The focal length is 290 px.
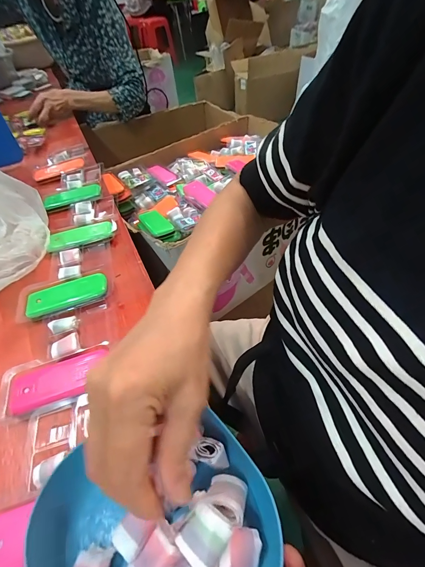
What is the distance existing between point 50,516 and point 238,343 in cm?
32.7

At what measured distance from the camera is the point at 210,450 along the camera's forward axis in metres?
0.21

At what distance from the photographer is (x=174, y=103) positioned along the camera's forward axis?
5.658 feet

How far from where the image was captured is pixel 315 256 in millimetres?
239

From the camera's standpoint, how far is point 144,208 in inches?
25.23

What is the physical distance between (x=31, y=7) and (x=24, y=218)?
808 millimetres

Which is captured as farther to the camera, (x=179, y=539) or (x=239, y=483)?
(x=239, y=483)

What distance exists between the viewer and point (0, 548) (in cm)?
22.0

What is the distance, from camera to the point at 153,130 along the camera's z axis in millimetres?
1056

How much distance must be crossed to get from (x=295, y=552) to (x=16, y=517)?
21.6 centimetres

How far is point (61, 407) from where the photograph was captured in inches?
11.24

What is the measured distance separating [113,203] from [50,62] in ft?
3.83

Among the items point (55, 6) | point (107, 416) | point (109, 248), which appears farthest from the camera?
point (55, 6)

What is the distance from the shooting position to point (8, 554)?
0.712 ft

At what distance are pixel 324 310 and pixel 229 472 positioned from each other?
0.14 meters

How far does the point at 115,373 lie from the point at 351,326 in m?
0.16

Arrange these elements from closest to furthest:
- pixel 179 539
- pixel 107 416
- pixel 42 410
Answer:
pixel 107 416 → pixel 179 539 → pixel 42 410

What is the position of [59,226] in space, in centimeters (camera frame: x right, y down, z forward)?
(-26.3, -9.9, 50.1)

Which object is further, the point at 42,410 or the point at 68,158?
the point at 68,158

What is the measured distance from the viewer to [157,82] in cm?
150.8

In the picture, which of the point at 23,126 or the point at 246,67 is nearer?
the point at 23,126

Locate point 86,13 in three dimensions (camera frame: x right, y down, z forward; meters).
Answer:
(-0.330, -0.709, 0.763)

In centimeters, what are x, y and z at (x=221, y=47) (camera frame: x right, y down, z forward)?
(6.1, -169.2, 208.2)
